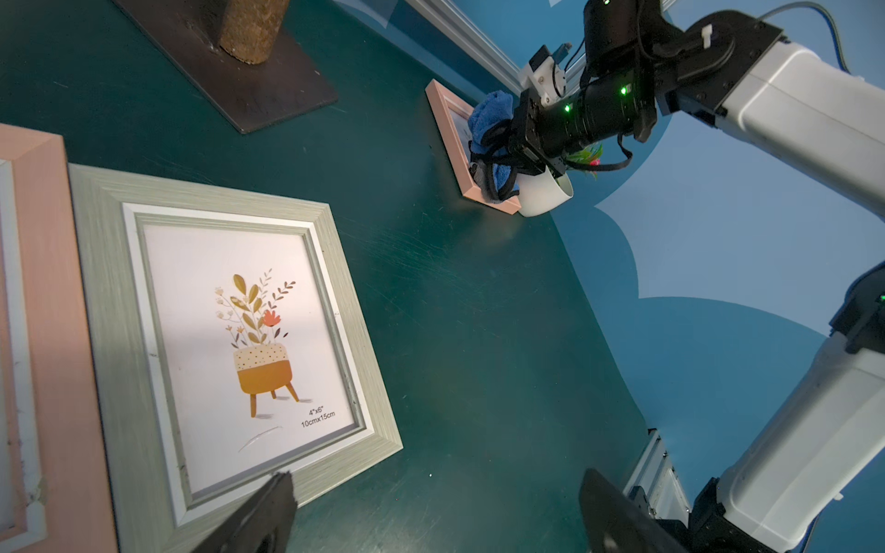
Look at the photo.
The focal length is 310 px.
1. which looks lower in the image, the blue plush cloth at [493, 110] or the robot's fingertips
the robot's fingertips
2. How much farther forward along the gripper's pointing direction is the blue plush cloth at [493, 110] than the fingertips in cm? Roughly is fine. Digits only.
43
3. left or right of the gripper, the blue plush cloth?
right
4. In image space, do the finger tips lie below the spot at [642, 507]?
no
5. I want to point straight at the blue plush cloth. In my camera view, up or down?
up
